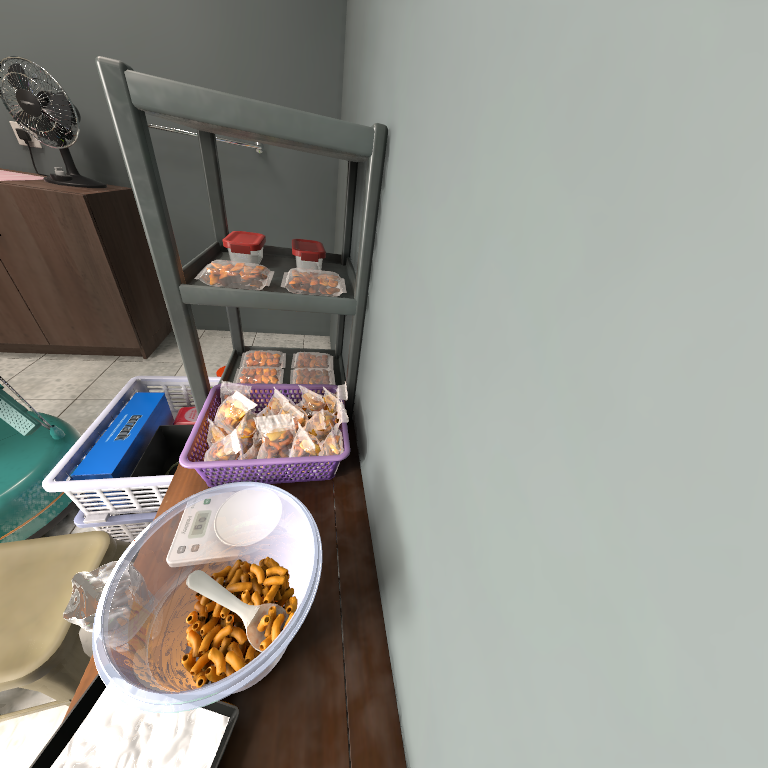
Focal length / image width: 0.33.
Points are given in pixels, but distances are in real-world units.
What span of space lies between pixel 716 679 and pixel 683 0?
0.241 m

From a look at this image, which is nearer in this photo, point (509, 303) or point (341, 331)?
point (509, 303)

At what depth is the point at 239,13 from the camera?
1.237m

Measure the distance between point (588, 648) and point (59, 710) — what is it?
110.9 cm

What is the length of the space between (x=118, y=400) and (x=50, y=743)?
33.44 inches

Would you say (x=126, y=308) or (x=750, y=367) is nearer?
(x=750, y=367)

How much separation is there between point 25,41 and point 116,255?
833 mm

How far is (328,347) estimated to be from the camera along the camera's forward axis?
207.9cm

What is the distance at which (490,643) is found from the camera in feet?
0.704

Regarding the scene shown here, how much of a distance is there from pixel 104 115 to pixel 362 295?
5.761 feet

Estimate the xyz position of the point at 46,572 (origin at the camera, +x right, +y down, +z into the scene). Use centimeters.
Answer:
(-73.7, 41.1, 62.7)

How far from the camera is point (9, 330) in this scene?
1413 mm

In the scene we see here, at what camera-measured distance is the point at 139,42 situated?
1233mm

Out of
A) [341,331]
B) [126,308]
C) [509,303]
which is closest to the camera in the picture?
[509,303]

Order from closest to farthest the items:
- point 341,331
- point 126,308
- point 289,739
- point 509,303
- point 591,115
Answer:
point 591,115 → point 509,303 → point 289,739 → point 341,331 → point 126,308

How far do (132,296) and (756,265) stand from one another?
2.059 meters

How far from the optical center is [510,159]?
0.200 metres

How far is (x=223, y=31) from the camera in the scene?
125.8 cm

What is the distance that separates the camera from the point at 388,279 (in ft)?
1.696

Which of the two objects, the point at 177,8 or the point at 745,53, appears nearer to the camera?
the point at 745,53

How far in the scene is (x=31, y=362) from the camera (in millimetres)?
1480

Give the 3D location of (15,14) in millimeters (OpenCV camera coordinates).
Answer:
(-1458, -1462, 1136)

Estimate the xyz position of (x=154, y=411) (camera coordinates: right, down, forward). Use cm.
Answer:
(-75.7, 9.1, 94.7)
